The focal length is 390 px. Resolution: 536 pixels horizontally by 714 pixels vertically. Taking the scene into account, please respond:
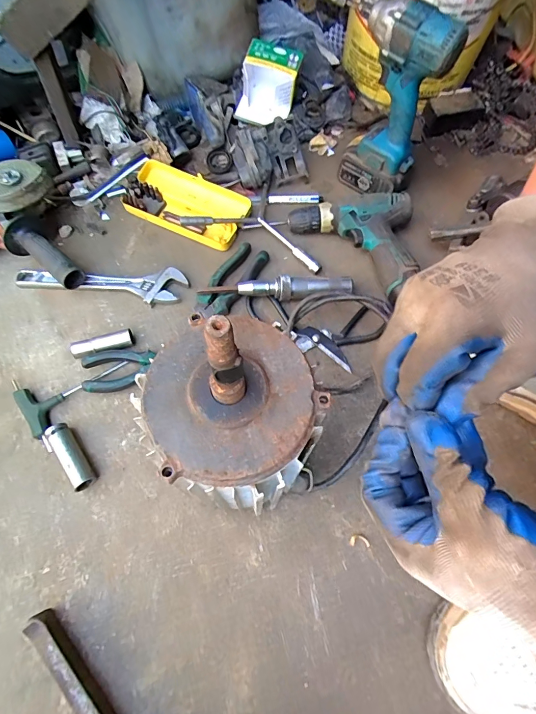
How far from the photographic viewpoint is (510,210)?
24.8 centimetres

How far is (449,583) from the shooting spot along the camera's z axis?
203mm

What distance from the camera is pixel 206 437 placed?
274 mm

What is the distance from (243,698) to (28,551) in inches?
10.23

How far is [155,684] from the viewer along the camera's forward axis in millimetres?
368

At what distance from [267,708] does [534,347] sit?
39.9 centimetres

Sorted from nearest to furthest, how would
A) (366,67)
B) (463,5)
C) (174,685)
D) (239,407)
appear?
1. (239,407)
2. (174,685)
3. (463,5)
4. (366,67)

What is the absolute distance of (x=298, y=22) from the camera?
30.71 inches

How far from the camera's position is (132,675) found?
0.37 m

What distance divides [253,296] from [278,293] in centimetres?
3.7

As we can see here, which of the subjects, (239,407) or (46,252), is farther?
(46,252)

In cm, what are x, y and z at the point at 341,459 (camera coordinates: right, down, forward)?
(9.1, 12.7, 48.4)

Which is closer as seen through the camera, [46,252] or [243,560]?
[243,560]

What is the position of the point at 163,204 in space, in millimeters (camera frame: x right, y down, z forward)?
(-169, -248, 635)

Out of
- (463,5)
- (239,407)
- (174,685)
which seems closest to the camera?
(239,407)

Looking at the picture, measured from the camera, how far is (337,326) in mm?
569

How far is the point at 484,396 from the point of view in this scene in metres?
0.22

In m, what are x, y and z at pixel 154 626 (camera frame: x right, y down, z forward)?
(-0.113, 0.269, 0.390)

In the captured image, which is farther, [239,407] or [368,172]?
[368,172]

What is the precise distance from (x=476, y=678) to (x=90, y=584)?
377 mm

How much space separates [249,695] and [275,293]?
461mm

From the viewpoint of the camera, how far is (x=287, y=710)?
368 mm

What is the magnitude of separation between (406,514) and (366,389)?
0.30 metres
